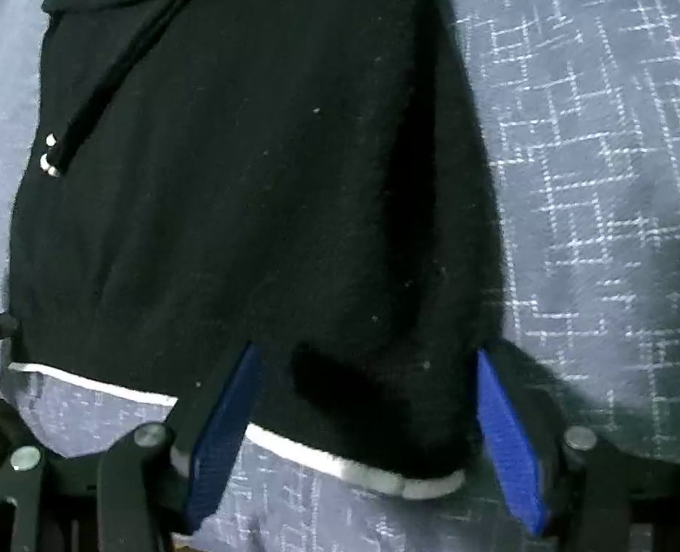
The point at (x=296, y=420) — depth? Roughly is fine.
6 inches
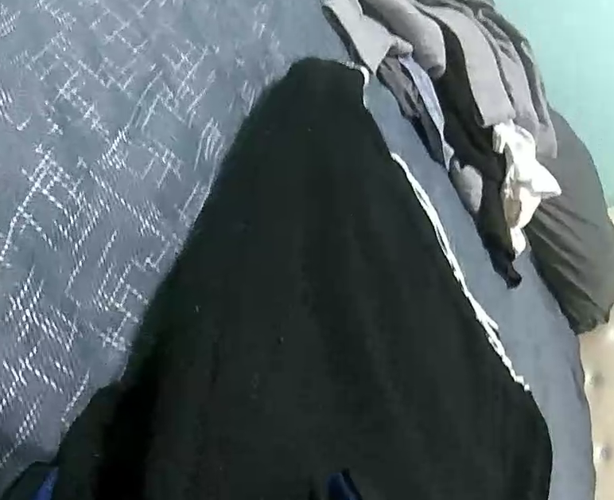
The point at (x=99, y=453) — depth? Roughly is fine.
4 inches
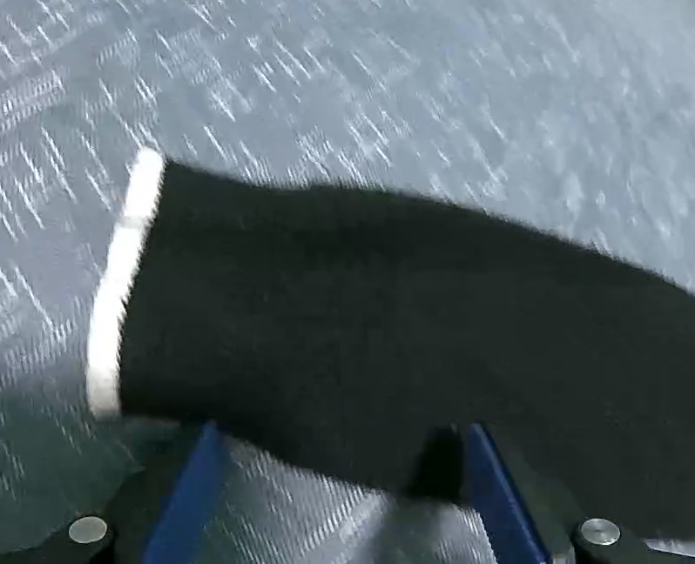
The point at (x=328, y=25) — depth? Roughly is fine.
7 inches
